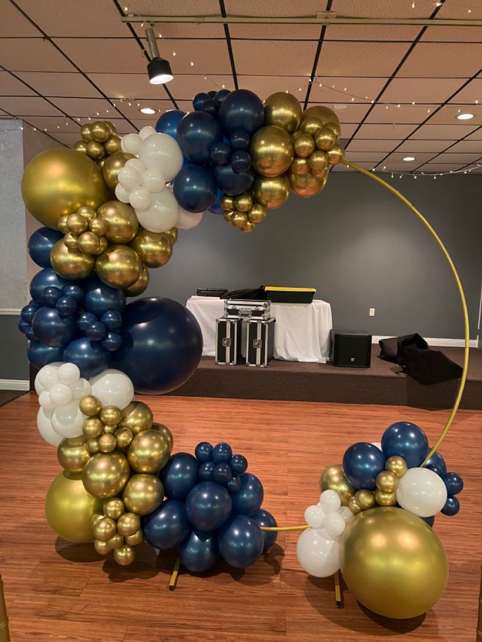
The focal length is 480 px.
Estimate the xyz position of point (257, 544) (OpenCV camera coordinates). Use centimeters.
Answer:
(6, 88, 190)

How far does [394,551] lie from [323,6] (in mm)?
2502

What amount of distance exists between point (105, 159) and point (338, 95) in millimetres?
2401

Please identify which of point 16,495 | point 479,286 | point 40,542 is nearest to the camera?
point 40,542

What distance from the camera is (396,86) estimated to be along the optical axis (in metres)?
3.43

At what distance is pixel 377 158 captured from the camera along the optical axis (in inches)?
224

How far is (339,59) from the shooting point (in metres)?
3.01

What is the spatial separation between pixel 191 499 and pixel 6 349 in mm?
3751

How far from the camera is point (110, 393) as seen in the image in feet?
6.06

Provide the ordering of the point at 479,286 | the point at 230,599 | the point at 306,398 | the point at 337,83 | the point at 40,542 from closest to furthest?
the point at 230,599
the point at 40,542
the point at 337,83
the point at 306,398
the point at 479,286

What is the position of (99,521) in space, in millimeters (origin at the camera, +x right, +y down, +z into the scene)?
(-537, 766, 1835)

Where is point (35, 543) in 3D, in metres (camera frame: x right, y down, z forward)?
(-0.94, 1.01, 2.19)

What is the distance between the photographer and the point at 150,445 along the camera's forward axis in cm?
188

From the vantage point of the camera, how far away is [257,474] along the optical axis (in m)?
2.96

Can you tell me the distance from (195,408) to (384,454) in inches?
101

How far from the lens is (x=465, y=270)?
21.3ft

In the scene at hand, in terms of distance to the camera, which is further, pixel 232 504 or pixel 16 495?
pixel 16 495

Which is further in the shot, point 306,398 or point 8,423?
point 306,398

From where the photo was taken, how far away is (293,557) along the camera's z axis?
7.07 ft

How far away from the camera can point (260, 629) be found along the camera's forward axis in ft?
5.56

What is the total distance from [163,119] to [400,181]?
5221mm

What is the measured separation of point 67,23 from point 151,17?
50 cm
